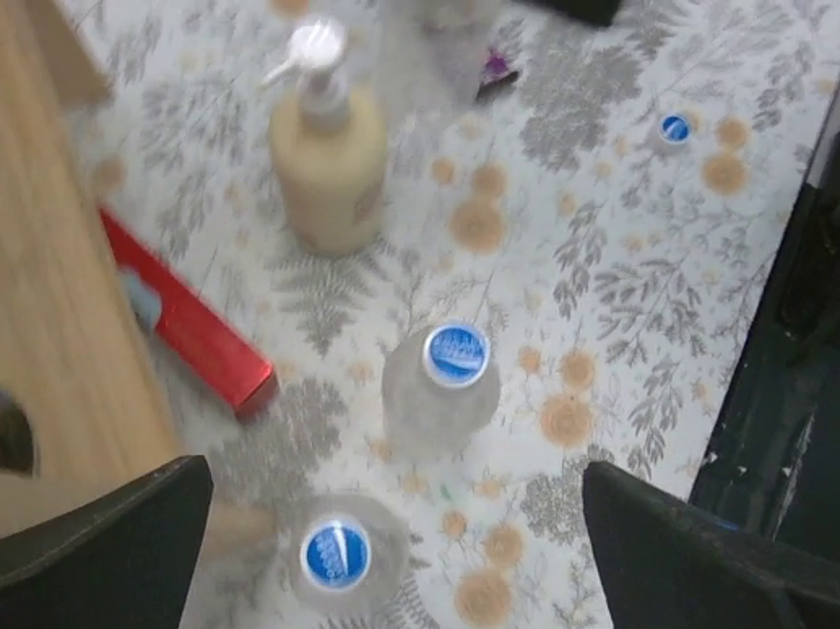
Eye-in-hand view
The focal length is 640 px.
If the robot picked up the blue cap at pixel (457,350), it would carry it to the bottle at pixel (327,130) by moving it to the left in the frame.
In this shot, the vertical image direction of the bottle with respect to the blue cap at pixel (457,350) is up.
